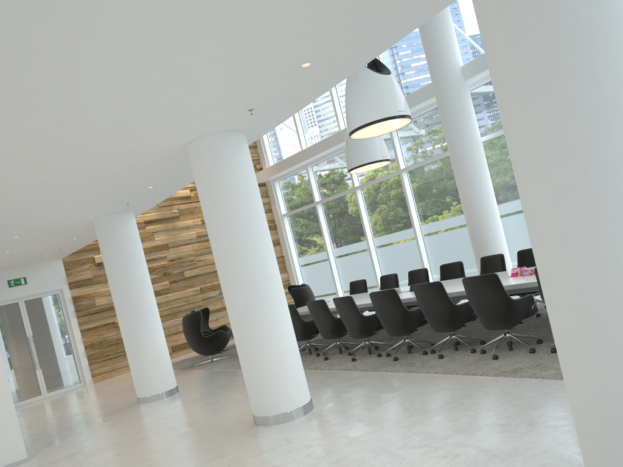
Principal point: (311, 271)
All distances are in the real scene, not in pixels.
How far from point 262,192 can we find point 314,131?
102 inches

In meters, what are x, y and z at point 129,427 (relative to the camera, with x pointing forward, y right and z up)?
(7.19, -2.42, -2.09)

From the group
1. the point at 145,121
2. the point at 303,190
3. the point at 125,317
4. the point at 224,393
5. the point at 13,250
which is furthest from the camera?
the point at 303,190

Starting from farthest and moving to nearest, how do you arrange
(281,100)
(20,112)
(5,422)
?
(5,422) > (281,100) > (20,112)

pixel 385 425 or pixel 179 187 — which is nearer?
pixel 385 425

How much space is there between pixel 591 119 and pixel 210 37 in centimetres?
231

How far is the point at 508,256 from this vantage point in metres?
10.6

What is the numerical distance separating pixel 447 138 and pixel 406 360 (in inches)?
216

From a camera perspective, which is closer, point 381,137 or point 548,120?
point 548,120

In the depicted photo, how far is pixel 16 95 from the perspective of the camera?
11.8 feet

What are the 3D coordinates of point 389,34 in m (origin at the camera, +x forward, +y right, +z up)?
(4.12, 0.59, 1.81)

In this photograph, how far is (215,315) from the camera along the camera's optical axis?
1496cm

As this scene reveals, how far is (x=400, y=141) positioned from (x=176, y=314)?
7.27 metres

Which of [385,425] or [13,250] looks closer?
[385,425]

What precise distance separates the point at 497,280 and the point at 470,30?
23.2ft

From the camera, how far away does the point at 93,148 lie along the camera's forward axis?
5.12 metres

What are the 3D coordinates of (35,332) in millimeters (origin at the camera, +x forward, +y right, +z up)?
(12552, -6419, -1445)

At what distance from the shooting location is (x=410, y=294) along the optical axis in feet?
26.5

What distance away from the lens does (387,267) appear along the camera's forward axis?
13.8 metres

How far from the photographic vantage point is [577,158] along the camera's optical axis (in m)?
2.44

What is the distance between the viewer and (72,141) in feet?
15.7

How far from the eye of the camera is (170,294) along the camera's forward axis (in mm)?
14326

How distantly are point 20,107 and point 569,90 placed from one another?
350cm
